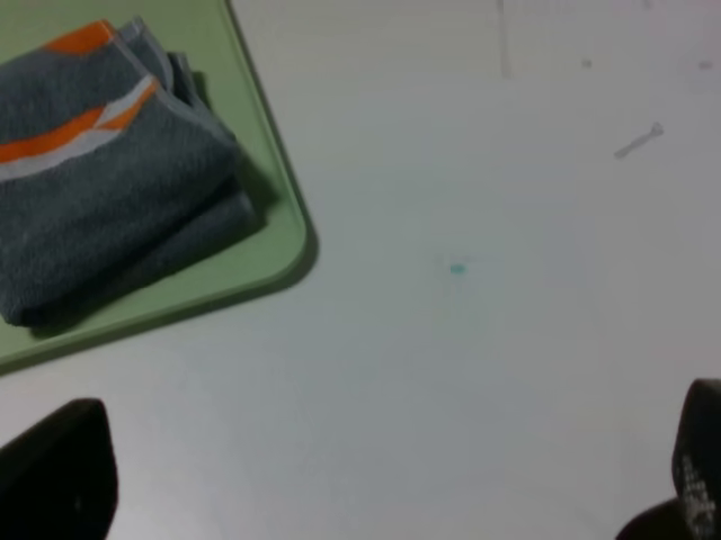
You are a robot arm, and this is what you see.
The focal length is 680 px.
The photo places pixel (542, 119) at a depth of 481 mm.
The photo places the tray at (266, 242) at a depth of 432 mm.
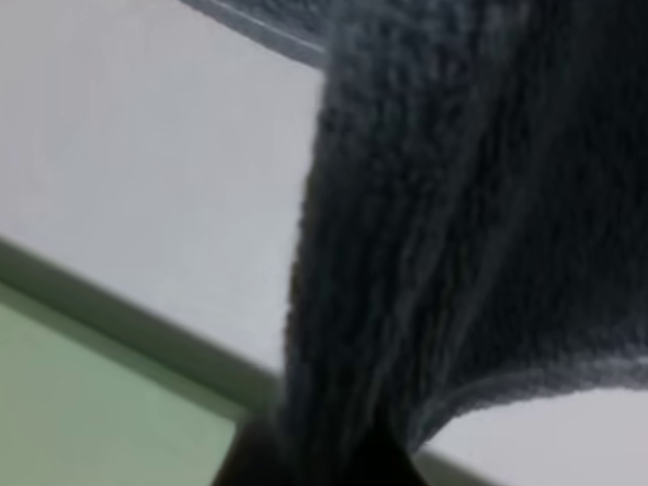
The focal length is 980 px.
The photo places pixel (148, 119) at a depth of 234 mm.
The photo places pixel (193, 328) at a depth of 253 mm.
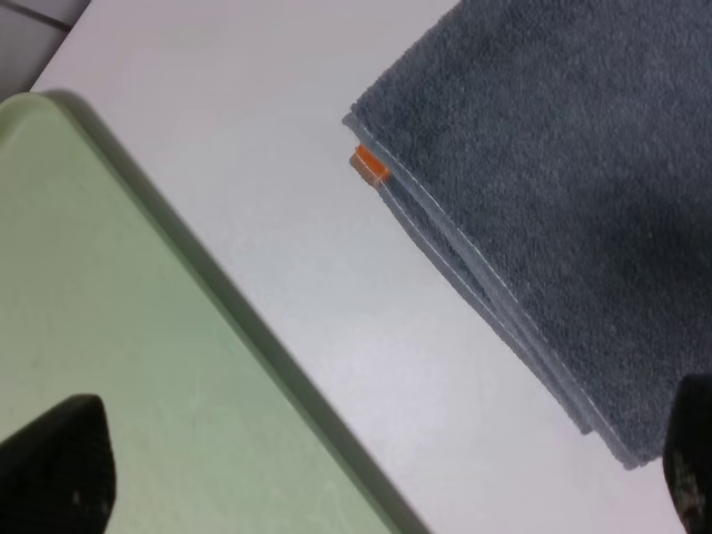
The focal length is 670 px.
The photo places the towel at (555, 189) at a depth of 260 mm.
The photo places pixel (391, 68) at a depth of 270 mm.
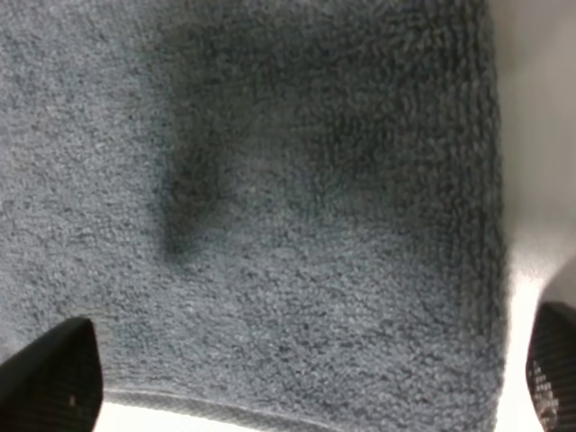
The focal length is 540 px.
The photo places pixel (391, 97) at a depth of 115 mm.
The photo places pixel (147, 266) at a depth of 155 mm.
